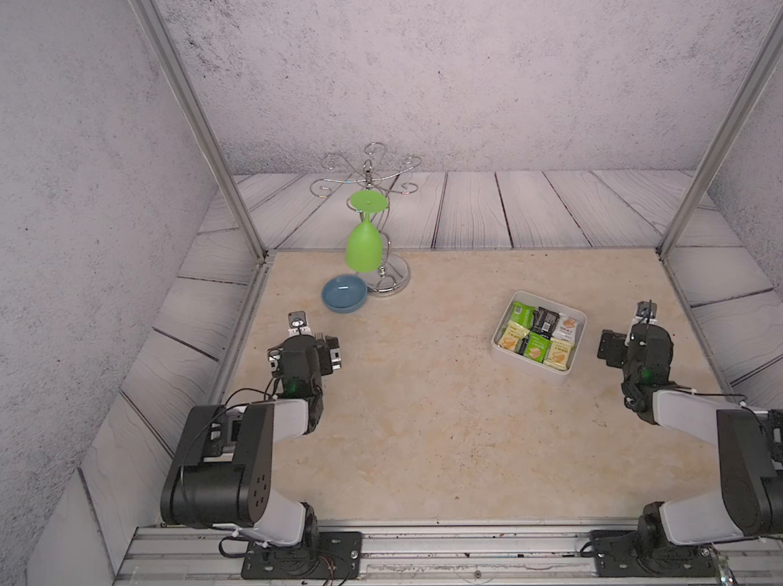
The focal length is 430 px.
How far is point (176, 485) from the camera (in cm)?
44.8
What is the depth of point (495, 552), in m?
0.760
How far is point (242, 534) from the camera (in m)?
0.518
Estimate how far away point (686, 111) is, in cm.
96.4
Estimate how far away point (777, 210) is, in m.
0.864
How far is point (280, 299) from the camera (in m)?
1.145
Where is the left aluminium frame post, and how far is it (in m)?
(214, 149), 0.999 m
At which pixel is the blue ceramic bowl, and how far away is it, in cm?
(343, 293), 111.6 cm
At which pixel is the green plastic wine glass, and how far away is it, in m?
(363, 249), 0.932 m
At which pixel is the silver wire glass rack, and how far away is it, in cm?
(388, 279), 118.6 cm
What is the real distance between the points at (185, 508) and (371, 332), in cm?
64.5
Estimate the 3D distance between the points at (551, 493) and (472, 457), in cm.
16.4
